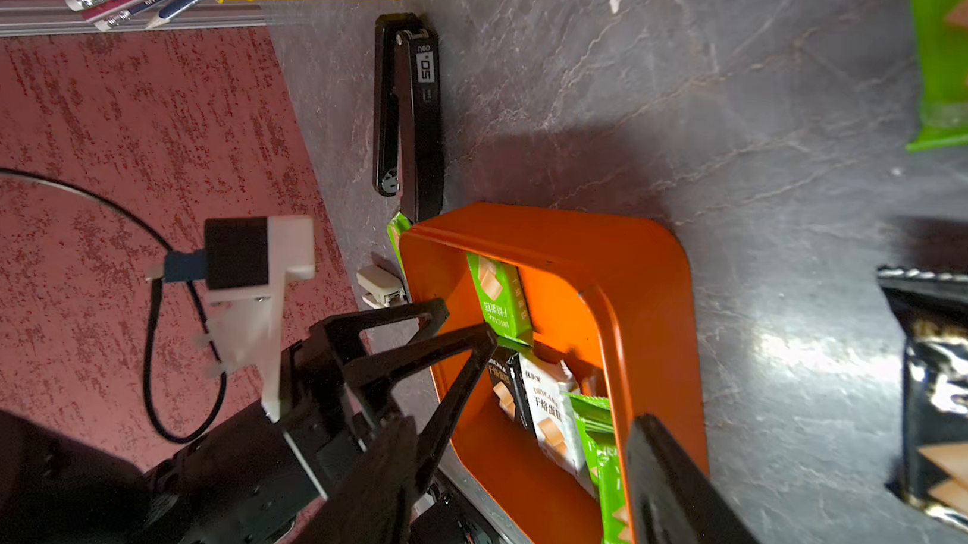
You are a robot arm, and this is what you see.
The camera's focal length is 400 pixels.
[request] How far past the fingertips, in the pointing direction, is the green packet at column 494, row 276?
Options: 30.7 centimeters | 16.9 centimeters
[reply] 16.9 centimeters
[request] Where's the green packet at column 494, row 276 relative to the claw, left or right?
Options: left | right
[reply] left
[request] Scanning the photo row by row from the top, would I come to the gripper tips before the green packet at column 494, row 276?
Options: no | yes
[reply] no
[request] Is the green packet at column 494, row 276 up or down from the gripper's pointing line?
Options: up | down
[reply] down
